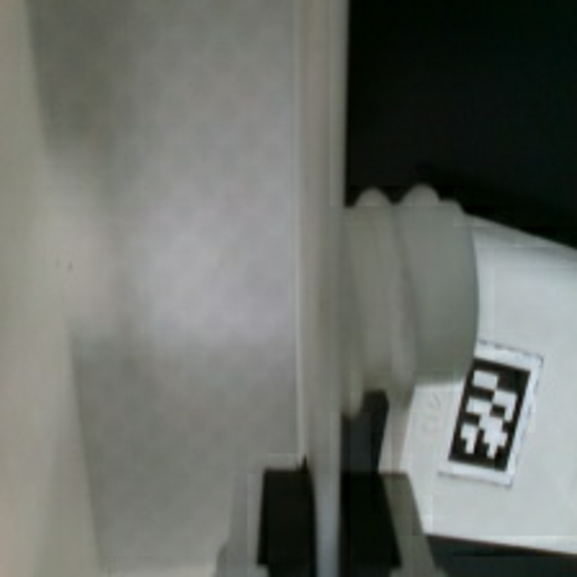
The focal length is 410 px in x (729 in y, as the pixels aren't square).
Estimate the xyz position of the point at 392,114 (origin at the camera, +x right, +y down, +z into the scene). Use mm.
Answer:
(27, -26, 110)

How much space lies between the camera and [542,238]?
0.406 ft

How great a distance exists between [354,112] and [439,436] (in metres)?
0.06

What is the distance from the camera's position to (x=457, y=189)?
0.383 ft

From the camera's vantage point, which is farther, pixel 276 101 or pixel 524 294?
pixel 524 294

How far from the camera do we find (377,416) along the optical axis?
12.5 cm

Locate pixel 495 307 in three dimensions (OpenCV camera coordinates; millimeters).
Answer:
(56, 4, 113)

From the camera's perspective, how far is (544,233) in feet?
0.41

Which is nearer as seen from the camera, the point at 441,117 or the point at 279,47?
the point at 279,47

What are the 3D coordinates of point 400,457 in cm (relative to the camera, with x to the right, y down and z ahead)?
(3.2, 2.9, 12.0)

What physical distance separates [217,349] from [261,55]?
1.61 inches

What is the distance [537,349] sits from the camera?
0.12 m

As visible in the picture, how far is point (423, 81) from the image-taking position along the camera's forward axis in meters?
0.11

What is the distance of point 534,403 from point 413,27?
72mm

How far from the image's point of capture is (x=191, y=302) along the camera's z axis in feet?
0.32

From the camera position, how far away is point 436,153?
0.373 ft

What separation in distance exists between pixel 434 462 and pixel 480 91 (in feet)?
0.20

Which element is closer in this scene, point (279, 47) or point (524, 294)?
point (279, 47)

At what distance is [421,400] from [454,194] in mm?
35

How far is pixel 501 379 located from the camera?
11.8 cm

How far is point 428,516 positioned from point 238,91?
0.295 ft
